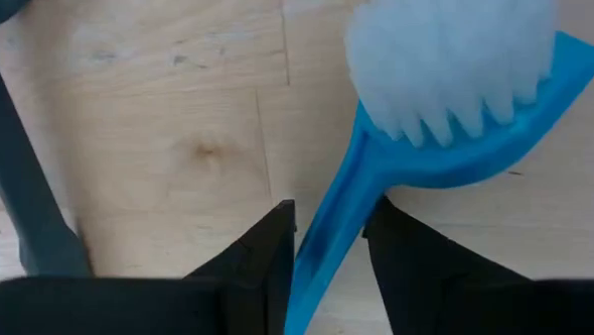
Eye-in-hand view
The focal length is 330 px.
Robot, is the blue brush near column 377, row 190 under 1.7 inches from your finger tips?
Yes
